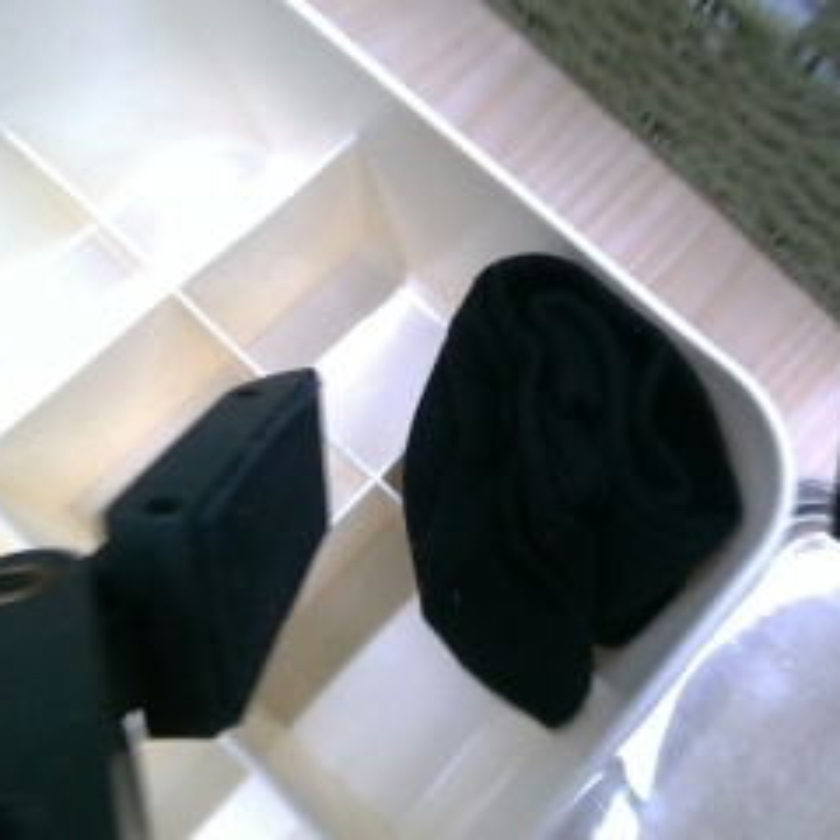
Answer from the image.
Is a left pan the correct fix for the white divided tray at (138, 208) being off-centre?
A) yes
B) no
A
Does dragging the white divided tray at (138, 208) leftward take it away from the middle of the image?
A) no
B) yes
B
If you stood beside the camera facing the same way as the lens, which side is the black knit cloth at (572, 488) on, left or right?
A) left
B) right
B
